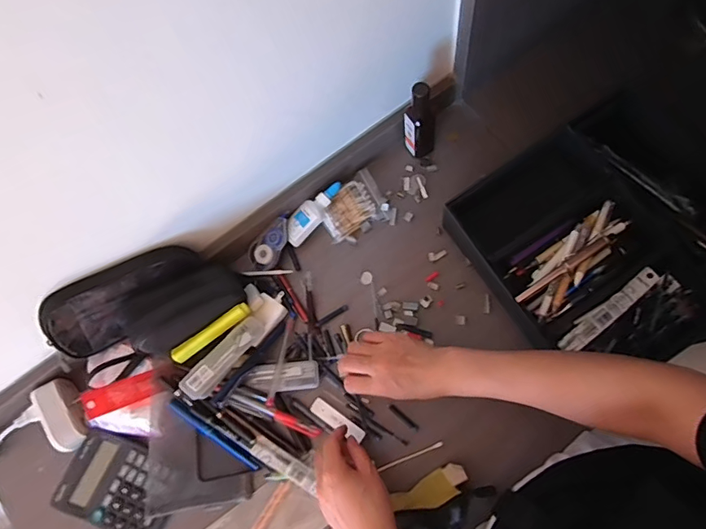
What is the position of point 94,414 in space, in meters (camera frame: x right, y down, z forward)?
(-0.301, 0.176, 0.577)

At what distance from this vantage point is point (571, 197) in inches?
24.20

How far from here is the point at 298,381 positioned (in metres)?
0.618

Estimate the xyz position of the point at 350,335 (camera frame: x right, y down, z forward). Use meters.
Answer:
(-0.002, 0.098, 0.644)

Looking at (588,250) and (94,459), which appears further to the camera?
(94,459)

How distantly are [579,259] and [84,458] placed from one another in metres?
0.667

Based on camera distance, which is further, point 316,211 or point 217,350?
point 316,211

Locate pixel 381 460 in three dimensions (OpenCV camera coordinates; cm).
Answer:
(3.8, 25.1, 59.4)

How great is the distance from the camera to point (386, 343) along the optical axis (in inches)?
21.69

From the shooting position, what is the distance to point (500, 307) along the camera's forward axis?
0.622 m

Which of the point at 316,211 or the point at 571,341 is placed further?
the point at 316,211

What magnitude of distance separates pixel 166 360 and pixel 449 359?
35.8 cm

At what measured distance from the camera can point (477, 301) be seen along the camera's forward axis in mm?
629

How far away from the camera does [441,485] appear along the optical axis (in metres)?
0.550

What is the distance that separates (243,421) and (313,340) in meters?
0.132

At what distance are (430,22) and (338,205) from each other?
27.0cm

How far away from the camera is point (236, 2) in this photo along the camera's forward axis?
57.5 cm

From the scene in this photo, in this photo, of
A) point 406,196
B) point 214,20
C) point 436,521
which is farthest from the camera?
point 406,196

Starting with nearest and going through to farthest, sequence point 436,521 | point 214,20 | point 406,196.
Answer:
point 436,521 < point 214,20 < point 406,196

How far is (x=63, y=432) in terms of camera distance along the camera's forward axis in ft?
2.015

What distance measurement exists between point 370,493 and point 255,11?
0.572m

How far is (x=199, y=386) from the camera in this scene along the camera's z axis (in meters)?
0.581

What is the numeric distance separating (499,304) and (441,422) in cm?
17.6
